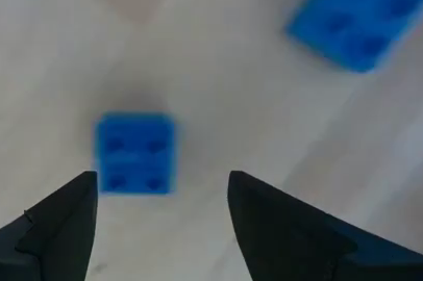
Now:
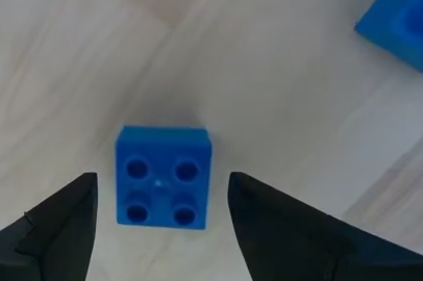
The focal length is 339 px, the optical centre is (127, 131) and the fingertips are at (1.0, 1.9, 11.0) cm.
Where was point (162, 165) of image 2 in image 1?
[135, 143]
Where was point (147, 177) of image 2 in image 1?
[122, 150]
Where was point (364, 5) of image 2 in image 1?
[289, 5]
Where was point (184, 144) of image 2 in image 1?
[154, 125]
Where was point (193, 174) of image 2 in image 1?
[161, 149]
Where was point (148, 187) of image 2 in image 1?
[123, 160]
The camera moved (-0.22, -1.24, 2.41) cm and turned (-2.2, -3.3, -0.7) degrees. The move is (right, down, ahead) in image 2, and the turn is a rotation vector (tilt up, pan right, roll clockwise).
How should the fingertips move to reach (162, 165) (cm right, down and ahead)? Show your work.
Same point in image 1: (135, 143)
Lens distortion: small
With the camera's turn undone = (135, 143) rotated by (2.2, 3.3, 0.7) degrees = (155, 130)
Disparity in y = 130 - 165 = -35 px
Pixels from centre = 130 - 131 = -1 px
Depth = (focal length * move down - pixels from centre * move ahead) / disparity = (339 * (-1.24) - (-1) * 2.41) / (-35) = (-420.36 - (-2.41)) / (-35) = -417.95 / (-35) = 11.9 cm
Right of the camera = (x - centre x) * depth / focal length = (162 - 127) * 11.9 / 339 = 1.2 cm
Down from the camera = (y - centre y) * depth / focal length = (165 - 131) * 11.9 / 339 = 1.2 cm
From the fingertips = (right, down, depth) - fingertips = (1.2, 1.2, 11.9) - (1.0, 1.9, 11.0) = (0.2, -0.7, 0.9) cm
Between the fingers? maybe
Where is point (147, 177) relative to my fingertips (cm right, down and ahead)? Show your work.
Same point in image 1: (122, 150)
Lens distortion: small
With the camera's turn undone = (122, 150) rotated by (2.2, 3.3, 0.7) degrees = (141, 137)
Disparity in y = 137 - 177 = -40 px
Pixels from centre = 137 - 131 = 6 px
Depth = (focal length * move down - pixels from centre * move ahead) / disparity = (339 * (-1.24) - 6 * 2.41) / (-40) = (-420.36 - 14.46) / (-40) = -434.82 / (-40) = 10.9 cm
Right of the camera = (x - centre x) * depth / focal length = (147 - 127) * 10.9 / 339 = 0.6 cm
Down from the camera = (y - centre y) * depth / focal length = (177 - 131) * 10.9 / 339 = 1.5 cm
From the fingertips = (right, down, depth) - fingertips = (0.6, 1.5, 10.9) - (1.0, 1.9, 11.0) = (-0.4, -0.4, -0.1) cm
Between the fingers? yes
